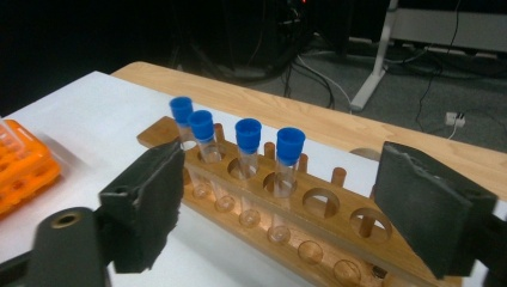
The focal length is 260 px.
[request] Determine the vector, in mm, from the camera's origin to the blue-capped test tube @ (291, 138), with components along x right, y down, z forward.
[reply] (23, -3, 154)
